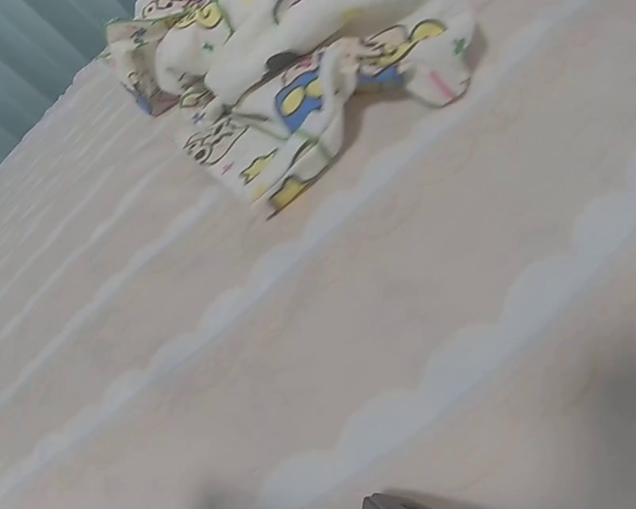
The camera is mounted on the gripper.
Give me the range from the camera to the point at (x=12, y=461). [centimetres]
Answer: 16.6 cm.
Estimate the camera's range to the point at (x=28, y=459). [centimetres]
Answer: 16.2 cm.
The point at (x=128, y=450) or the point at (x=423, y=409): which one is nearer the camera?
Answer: The point at (x=423, y=409).
